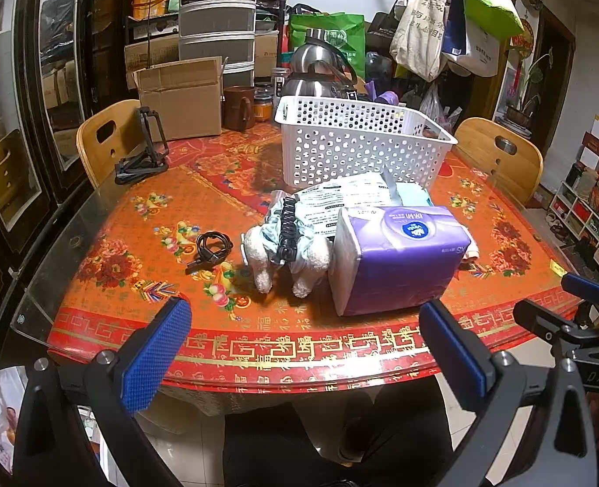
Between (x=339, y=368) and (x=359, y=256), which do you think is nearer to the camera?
(x=359, y=256)

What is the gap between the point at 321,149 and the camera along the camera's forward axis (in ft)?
1.251

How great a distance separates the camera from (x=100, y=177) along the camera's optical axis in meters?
0.478

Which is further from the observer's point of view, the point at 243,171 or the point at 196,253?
the point at 243,171

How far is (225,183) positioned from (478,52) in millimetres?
1043

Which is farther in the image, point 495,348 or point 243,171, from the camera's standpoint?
point 243,171

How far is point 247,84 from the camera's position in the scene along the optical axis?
705mm

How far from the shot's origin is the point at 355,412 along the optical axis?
707mm

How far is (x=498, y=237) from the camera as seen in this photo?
386 mm

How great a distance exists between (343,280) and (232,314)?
4.82 inches

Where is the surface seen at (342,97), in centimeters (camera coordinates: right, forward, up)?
(11.4, 63.7, 38.8)

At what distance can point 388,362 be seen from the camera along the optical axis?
0.785 feet

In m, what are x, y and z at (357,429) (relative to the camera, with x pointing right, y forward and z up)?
(0.146, 0.569, -0.491)

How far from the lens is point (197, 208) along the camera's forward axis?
0.402 m

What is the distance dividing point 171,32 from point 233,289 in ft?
4.212

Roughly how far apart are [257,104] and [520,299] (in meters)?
0.756

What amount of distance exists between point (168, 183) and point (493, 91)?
2460mm

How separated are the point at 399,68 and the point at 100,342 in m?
1.533

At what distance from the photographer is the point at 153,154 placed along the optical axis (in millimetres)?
439

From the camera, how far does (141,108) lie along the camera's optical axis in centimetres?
39.8

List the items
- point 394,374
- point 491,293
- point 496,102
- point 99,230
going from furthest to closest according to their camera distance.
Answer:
1. point 496,102
2. point 99,230
3. point 491,293
4. point 394,374

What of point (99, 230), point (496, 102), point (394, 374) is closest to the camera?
point (394, 374)

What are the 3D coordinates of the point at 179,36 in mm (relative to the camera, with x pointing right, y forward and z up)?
(-359, 551, 590)
